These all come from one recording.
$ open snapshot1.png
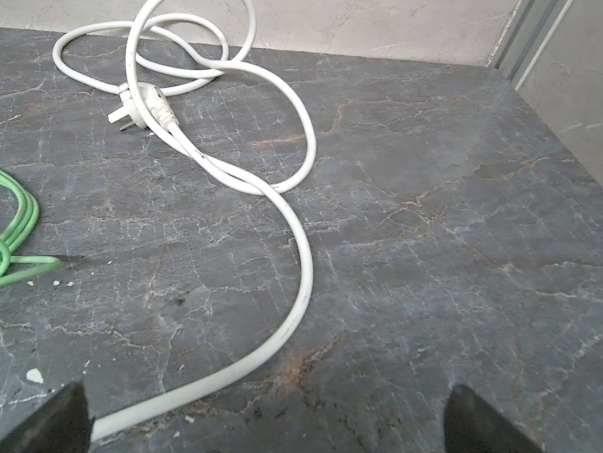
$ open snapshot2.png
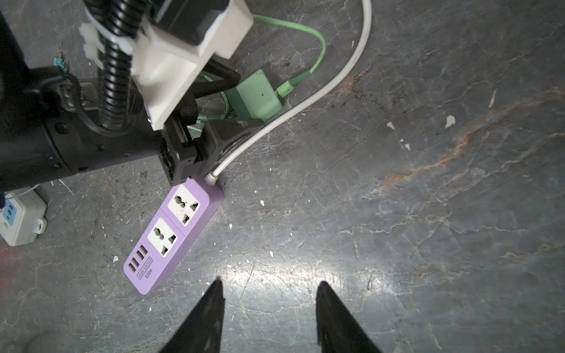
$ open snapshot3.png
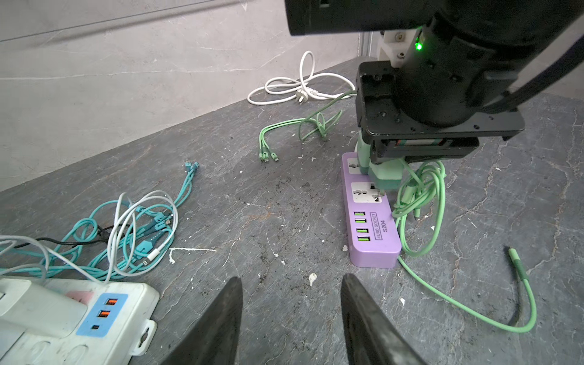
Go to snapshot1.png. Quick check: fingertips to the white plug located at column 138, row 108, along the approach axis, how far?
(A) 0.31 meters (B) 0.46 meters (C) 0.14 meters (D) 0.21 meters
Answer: D
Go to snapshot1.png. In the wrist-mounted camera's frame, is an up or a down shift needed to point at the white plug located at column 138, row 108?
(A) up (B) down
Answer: A
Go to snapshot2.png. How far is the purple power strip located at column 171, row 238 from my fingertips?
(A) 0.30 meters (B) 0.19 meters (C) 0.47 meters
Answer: B
